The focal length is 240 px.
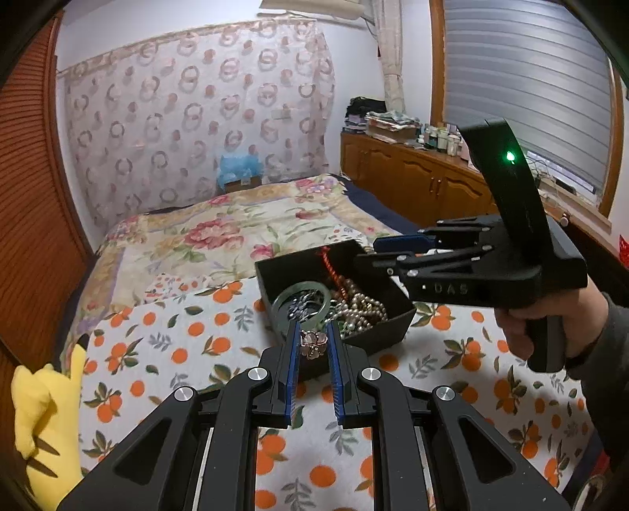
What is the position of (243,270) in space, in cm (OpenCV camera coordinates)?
(-23.6, 0.9, 78.2)

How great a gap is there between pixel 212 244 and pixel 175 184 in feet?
3.929

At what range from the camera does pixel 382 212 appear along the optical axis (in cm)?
114.0

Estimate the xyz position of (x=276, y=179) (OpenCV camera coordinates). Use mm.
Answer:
(-329, -777, 2028)

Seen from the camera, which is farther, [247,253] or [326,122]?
[326,122]

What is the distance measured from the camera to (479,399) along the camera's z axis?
181mm

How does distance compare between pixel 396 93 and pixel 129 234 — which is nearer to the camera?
pixel 129 234

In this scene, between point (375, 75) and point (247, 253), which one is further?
point (375, 75)

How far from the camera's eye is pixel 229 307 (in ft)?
0.937

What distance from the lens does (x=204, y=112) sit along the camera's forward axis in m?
1.459

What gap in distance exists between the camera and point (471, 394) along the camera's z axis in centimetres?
18.8

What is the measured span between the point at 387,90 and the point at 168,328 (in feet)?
7.476

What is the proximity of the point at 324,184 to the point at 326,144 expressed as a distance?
3.113ft

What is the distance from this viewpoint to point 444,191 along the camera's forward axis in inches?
50.28

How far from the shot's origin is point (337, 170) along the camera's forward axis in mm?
2256

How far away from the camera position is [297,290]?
0.291 meters

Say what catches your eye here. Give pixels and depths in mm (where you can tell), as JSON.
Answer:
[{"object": "yellow plush toy", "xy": [35, 409]}, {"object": "wooden dresser", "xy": [417, 181], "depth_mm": 1456}, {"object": "small pink flower ring", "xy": [313, 344]}, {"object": "green jade bangle", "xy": [280, 301]}, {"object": "floral quilt", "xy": [236, 232], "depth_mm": 992}, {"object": "black open box", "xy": [393, 332], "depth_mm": 221}]

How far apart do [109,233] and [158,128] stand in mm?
965
